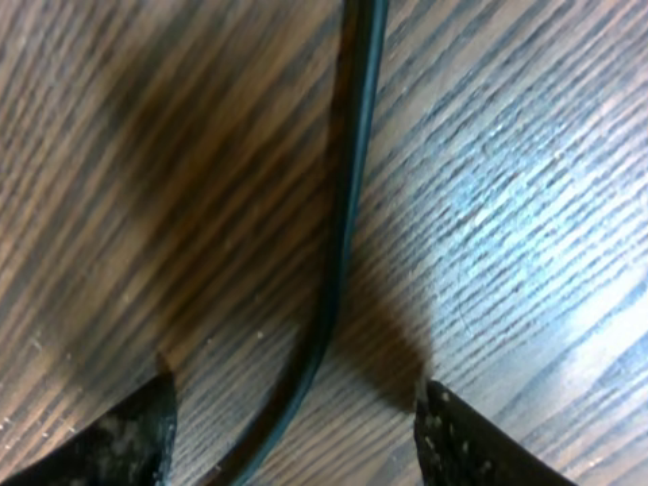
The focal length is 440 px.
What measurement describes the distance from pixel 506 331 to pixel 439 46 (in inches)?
2.26

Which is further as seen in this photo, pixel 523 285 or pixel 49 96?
pixel 523 285

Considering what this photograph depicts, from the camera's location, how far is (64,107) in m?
0.07

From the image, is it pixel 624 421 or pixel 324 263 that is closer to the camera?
pixel 324 263

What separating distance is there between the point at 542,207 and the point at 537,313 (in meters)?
0.02

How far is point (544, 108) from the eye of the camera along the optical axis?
70 mm

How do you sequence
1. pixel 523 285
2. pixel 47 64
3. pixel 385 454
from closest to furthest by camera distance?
pixel 47 64 < pixel 523 285 < pixel 385 454

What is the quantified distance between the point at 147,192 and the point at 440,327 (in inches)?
2.42

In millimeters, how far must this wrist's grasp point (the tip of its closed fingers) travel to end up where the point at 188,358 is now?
25

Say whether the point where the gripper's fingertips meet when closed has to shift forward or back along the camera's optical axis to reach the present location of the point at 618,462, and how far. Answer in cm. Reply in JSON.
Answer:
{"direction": "forward", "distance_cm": 1.8}

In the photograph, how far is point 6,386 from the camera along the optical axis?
0.09m

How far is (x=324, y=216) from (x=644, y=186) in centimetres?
5.5

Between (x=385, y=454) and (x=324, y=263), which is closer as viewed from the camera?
(x=324, y=263)

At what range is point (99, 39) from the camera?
0.06 meters

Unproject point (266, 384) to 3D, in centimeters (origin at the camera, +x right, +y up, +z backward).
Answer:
(-1.3, -3.0, -9.4)

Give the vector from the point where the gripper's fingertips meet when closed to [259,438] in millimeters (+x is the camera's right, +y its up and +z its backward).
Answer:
(-9, -12, -7)

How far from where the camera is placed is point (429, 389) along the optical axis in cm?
8.8

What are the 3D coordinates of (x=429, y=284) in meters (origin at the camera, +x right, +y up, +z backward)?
(0.020, -0.008, -0.085)

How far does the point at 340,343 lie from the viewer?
0.296 feet

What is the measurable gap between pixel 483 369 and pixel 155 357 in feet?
0.23

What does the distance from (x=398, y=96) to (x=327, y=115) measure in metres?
0.01

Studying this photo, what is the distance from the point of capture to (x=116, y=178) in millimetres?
72

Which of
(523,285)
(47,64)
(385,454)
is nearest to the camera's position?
(47,64)

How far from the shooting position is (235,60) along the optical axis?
6.4 centimetres

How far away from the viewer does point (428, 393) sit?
0.09 metres

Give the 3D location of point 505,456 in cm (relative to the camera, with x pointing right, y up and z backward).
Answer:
(2.5, -3.0, -6.2)

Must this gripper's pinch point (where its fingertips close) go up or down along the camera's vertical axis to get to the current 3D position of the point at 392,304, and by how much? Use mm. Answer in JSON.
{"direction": "up", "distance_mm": 22}
